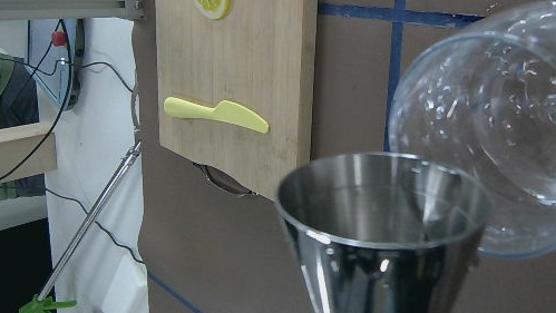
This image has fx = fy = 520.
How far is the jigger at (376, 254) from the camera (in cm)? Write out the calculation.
Real span ~ 6.1 cm
Opposite edges: (295, 254), (474, 254)
Apparent span = 474 - 295 = 179 px
Depth = focal length * real span / apparent span = 520 * 6.1 / 179 = 17.7 cm
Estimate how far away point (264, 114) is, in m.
0.48
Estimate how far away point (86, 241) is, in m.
1.15
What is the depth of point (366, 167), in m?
0.21
